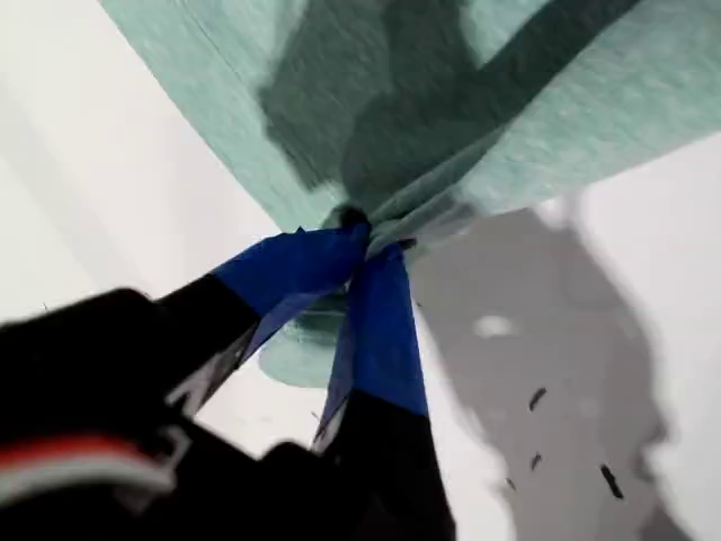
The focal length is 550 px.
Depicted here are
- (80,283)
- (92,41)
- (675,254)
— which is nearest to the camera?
(675,254)

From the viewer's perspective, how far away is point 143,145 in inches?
8.50

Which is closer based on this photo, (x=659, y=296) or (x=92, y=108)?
(x=659, y=296)

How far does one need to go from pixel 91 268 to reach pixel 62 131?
6.8 centimetres

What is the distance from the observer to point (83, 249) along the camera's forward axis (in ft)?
0.85

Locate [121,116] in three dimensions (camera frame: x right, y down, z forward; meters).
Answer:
(-0.090, -0.059, 0.213)

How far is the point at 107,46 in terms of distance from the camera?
19.9 cm

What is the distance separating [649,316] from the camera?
156 millimetres

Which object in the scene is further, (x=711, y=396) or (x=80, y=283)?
(x=80, y=283)

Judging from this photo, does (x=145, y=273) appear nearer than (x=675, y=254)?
No

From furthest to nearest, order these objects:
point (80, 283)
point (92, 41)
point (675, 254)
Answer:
1. point (80, 283)
2. point (92, 41)
3. point (675, 254)

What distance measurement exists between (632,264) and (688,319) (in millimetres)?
22

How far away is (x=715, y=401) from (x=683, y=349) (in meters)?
0.02

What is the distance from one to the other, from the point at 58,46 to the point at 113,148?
0.04 m

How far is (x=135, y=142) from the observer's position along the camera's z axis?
216mm

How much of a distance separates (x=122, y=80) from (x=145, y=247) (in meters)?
0.07

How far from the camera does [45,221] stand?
0.26 meters

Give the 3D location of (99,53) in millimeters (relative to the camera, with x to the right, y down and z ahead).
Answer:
(-93, -79, 202)

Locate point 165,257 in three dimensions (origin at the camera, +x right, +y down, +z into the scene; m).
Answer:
(-0.084, -0.006, 0.241)

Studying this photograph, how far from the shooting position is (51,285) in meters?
0.29

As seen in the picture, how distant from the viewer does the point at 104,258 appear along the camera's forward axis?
10.18 inches

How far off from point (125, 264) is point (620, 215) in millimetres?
207

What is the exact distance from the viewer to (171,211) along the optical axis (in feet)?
0.74
